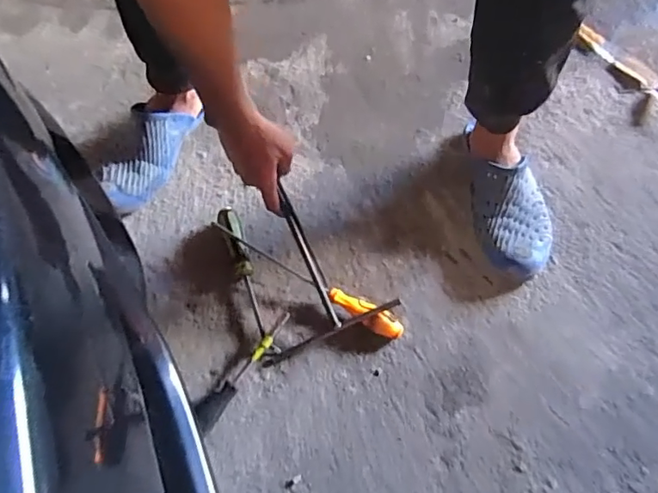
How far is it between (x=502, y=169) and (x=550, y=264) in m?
0.156

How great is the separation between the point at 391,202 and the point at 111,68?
0.563 metres

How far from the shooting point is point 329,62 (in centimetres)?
92.8

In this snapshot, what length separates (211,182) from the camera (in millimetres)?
831

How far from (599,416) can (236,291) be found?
0.489m

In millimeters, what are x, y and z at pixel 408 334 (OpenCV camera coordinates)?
(109, 116, 718)

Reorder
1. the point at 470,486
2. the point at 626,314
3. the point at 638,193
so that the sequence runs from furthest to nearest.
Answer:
the point at 638,193 > the point at 626,314 > the point at 470,486

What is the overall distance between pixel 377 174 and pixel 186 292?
0.325m

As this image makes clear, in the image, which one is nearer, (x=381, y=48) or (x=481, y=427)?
(x=481, y=427)

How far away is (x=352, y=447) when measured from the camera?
0.662m

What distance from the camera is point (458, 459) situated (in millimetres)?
646

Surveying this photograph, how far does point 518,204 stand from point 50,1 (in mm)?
918

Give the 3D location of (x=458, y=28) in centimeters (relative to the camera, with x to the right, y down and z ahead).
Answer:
(24.3, -41.1, 94.9)

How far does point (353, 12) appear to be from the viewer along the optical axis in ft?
3.226

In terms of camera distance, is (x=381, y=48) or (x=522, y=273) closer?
(x=522, y=273)

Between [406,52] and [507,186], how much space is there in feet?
1.197

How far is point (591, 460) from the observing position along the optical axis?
63.0cm

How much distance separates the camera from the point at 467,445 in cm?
65.2

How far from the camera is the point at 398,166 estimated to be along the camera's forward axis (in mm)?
823

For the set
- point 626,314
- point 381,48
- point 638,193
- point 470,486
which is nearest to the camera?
point 470,486

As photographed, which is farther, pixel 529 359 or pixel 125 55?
pixel 125 55

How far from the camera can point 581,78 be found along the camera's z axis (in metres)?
0.907

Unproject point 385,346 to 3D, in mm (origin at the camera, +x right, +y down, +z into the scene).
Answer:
(77, 130, 710)
